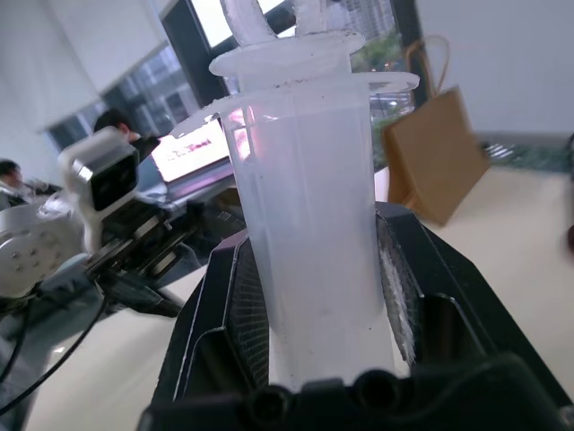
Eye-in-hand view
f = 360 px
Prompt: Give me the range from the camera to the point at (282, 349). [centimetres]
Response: 9.5cm

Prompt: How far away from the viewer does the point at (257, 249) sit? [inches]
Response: 3.4in

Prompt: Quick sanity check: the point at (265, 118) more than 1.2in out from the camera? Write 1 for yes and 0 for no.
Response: 1

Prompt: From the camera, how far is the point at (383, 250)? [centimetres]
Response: 8.3cm

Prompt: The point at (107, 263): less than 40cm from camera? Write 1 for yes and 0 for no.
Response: 1

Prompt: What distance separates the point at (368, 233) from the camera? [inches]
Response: 3.3in

